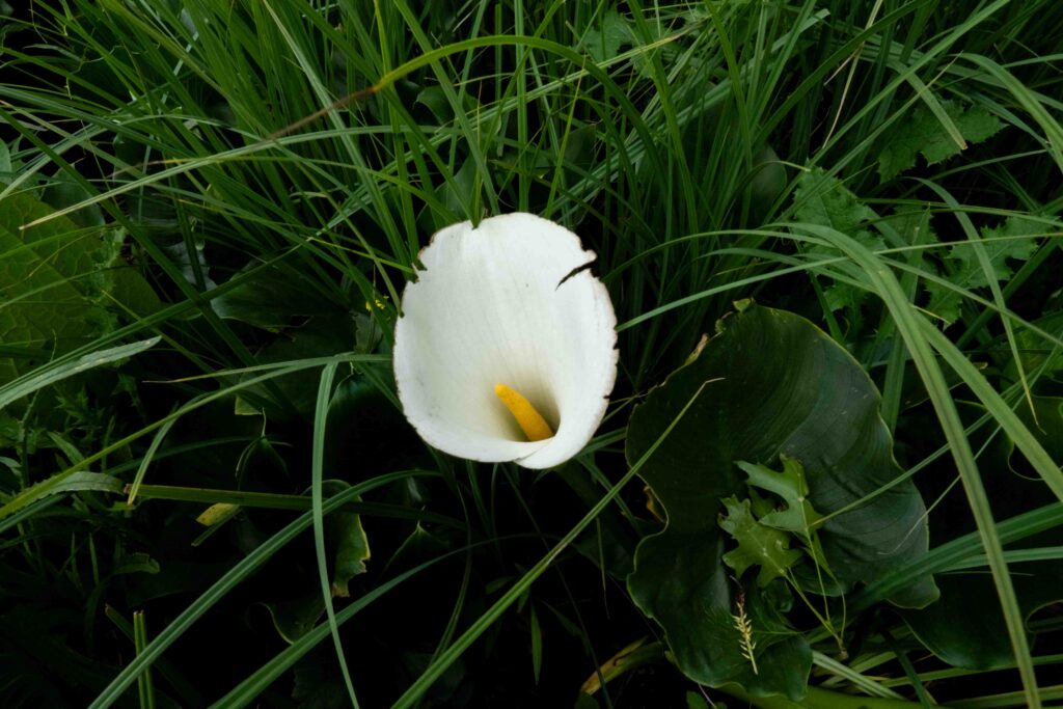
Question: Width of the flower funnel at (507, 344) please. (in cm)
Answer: 9.8 cm

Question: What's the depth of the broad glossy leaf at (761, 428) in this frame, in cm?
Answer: 55.8 cm

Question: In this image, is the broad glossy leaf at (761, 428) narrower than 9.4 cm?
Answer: No

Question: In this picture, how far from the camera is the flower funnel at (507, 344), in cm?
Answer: 52.5 cm

